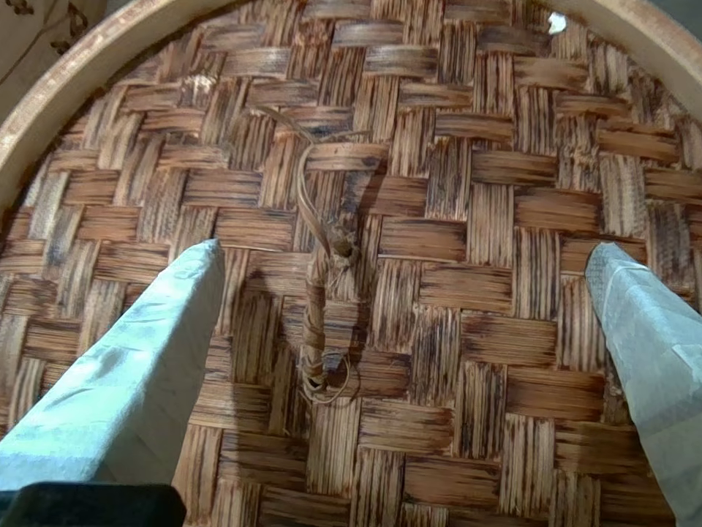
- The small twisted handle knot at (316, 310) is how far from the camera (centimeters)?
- about 14.2 centimeters
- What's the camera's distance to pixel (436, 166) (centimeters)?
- about 15.1 centimeters
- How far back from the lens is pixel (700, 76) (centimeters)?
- about 14.3 centimeters
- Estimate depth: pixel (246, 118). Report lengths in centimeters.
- about 16.9 centimeters
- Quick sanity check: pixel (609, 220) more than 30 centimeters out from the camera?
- no
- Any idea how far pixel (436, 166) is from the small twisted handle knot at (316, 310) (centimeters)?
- about 6.0 centimeters
